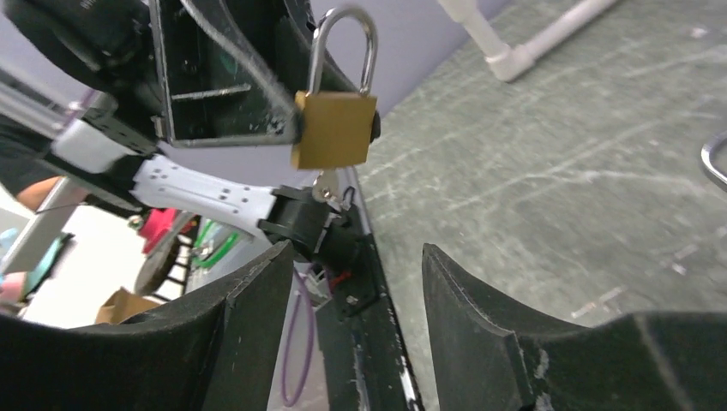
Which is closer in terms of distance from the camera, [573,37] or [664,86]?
[664,86]

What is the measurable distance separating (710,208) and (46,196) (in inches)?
40.27

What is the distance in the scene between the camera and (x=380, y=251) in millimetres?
533

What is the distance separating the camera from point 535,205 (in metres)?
0.400

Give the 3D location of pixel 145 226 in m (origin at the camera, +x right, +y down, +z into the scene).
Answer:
(-0.805, 0.081, 1.322)

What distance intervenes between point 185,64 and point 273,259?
119mm

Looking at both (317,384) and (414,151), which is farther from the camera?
(414,151)

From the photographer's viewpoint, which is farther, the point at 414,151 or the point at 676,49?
the point at 414,151

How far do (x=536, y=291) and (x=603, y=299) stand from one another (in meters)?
0.057

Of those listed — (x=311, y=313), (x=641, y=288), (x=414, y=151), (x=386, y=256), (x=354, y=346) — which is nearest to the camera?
(x=641, y=288)

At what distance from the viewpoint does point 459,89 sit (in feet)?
1.981

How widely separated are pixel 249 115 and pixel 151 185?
40.1cm

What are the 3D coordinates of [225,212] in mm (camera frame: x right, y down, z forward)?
(-185, 12, 477)

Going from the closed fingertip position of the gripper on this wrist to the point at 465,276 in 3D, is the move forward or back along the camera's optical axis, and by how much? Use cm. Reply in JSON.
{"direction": "back", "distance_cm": 4.4}

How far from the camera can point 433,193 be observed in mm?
520

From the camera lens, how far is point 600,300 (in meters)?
0.311

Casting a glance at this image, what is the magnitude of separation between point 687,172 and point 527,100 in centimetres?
21.3

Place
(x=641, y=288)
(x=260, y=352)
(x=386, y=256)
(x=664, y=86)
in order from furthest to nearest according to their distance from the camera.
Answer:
1. (x=386, y=256)
2. (x=664, y=86)
3. (x=641, y=288)
4. (x=260, y=352)

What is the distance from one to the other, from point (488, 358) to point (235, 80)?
0.508ft

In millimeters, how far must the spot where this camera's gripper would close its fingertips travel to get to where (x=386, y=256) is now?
376

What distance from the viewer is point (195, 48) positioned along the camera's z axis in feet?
0.597

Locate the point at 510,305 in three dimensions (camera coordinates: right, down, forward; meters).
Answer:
(0.032, 0.023, 0.085)

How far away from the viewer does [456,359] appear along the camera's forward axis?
8.8 centimetres

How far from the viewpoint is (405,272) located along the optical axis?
479 mm

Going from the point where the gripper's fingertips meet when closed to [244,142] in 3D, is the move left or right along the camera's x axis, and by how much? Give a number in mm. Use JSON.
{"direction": "left", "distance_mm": 50}

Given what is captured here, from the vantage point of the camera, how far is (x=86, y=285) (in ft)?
8.256

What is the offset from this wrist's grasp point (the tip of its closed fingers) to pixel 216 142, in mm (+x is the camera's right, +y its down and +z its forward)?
(-66, -47, 23)
